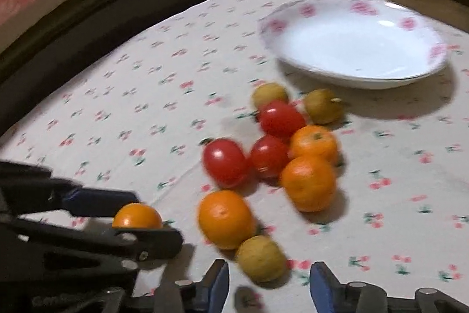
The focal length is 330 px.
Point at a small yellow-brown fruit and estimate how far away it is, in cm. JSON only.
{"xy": [262, 258], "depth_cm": 17.1}
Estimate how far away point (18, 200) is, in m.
0.142
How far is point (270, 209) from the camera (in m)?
0.211
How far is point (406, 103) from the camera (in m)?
0.256
